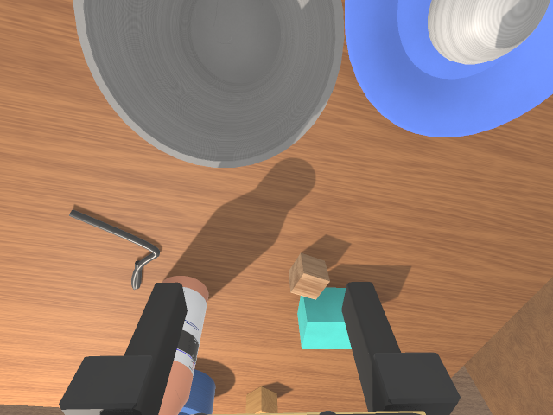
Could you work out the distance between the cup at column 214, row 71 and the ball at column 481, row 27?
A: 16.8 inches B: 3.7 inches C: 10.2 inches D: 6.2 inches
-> D
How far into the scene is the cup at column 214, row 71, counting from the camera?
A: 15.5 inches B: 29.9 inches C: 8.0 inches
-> C
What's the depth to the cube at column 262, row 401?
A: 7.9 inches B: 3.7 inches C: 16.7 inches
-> C
